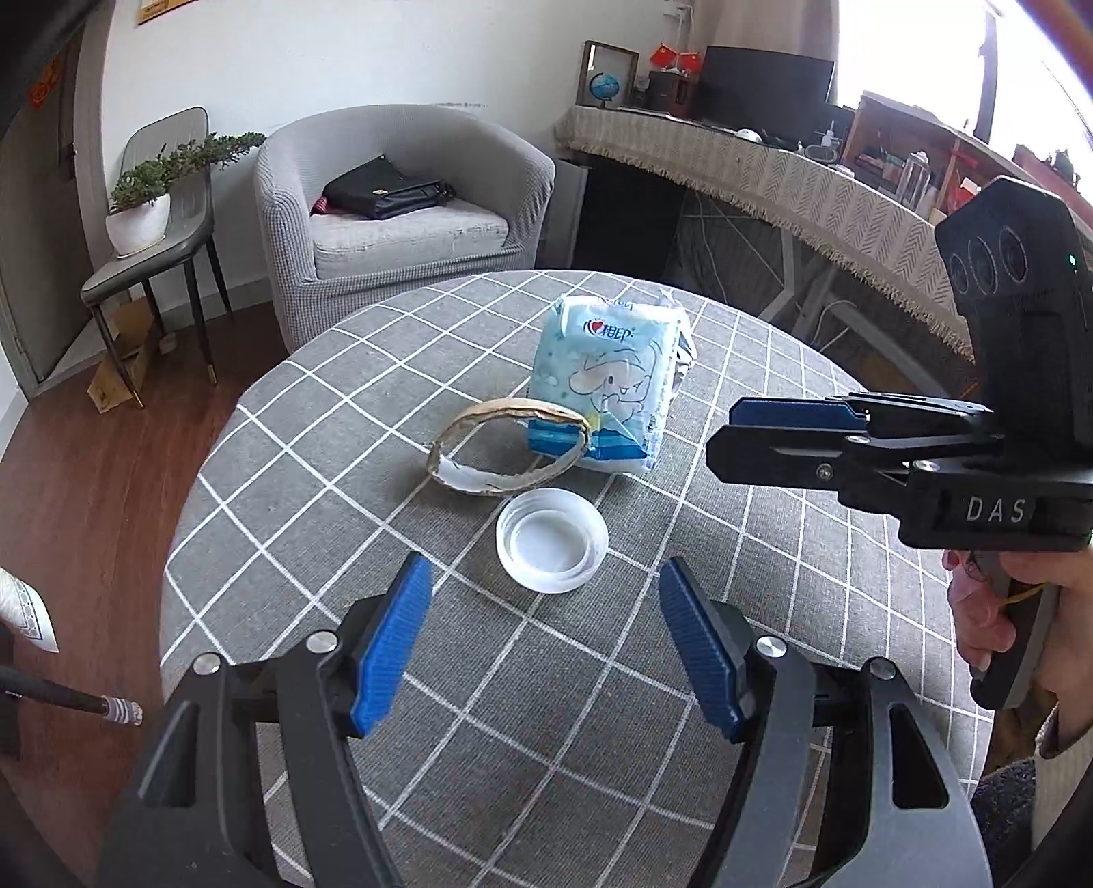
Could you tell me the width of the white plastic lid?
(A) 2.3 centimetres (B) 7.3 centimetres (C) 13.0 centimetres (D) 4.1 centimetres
(D)
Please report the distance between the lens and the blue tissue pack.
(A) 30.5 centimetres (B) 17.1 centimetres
(B)
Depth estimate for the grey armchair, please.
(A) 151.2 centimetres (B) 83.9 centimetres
(B)
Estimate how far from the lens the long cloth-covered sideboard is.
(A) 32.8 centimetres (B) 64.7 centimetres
(B)
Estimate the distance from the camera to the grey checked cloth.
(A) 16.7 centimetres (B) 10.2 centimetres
(B)
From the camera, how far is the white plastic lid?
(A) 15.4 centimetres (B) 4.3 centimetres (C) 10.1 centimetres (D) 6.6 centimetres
(A)
